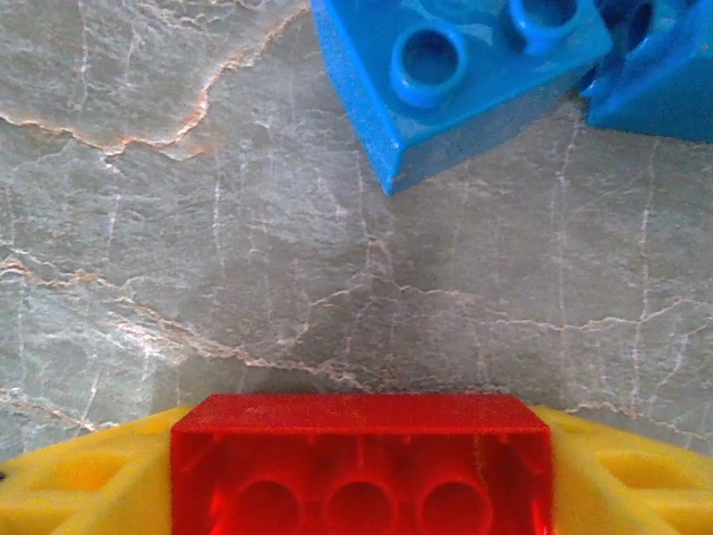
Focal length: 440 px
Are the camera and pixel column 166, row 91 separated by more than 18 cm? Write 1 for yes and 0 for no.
0

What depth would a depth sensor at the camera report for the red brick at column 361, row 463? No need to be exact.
I'd say 7 cm.

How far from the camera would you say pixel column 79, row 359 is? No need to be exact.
It's roughly 9 cm from the lens.

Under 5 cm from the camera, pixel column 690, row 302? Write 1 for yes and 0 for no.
0

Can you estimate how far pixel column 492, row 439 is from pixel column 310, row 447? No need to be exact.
approx 3 cm

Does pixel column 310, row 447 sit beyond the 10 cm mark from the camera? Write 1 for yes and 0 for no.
0

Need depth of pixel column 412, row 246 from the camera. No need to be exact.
I'd say 9 cm.

